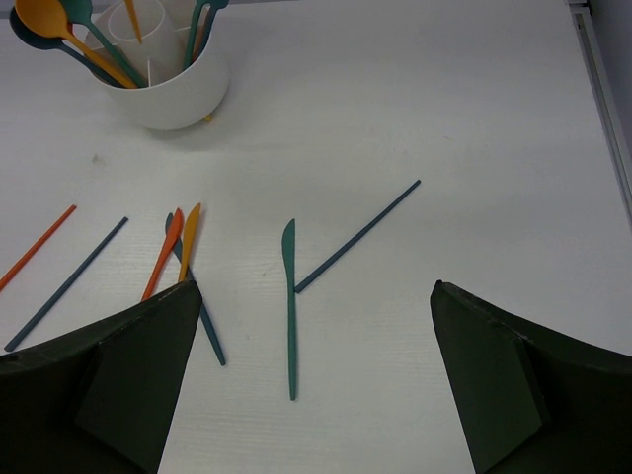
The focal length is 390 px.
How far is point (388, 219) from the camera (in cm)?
42.8
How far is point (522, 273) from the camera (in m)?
0.395
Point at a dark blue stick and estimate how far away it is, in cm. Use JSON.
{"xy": [371, 224], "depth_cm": 42.6}
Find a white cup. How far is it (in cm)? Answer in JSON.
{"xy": [161, 46], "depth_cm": 41.4}
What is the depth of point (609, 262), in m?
0.390
